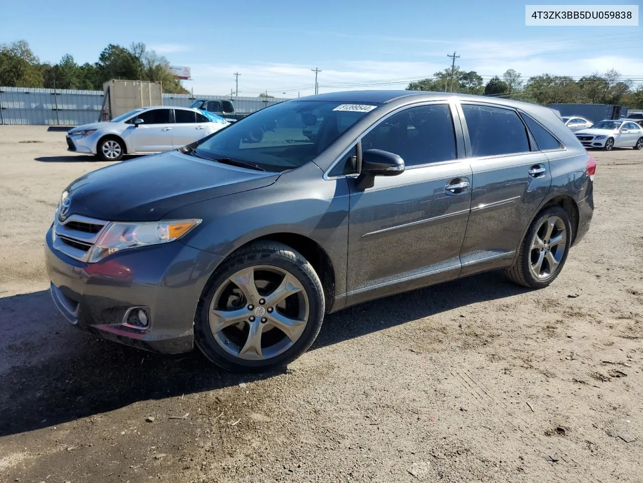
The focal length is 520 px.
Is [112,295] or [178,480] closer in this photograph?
[178,480]

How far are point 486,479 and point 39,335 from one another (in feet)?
10.1

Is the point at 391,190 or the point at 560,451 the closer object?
the point at 560,451

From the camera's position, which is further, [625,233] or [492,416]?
[625,233]

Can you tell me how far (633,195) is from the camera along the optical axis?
1077 centimetres

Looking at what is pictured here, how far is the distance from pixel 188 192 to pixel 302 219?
2.31 ft

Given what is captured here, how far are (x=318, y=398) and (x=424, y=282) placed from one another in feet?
4.54

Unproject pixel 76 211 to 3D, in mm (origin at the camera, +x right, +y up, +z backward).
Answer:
(-1491, 185, -3150)

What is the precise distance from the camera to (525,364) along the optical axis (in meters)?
3.56

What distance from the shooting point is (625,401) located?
3145 millimetres

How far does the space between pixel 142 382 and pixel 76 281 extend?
724 mm

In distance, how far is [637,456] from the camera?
2629 millimetres

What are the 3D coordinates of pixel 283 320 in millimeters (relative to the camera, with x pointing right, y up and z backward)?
(-240, -491, -3238)

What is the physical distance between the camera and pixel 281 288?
3215 mm

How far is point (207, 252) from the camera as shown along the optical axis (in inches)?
114

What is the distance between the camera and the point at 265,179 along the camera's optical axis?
3.24 m

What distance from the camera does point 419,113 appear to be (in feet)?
13.1

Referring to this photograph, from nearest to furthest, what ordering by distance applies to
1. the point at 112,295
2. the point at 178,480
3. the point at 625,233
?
the point at 178,480 < the point at 112,295 < the point at 625,233

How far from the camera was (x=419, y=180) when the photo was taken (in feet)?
12.3

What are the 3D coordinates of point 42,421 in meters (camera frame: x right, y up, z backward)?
(-1.47, -0.95, -2.74)

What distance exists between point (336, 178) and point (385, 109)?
0.78 metres

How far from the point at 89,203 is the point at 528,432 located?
284 centimetres

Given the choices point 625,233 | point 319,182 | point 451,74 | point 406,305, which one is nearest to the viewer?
point 319,182
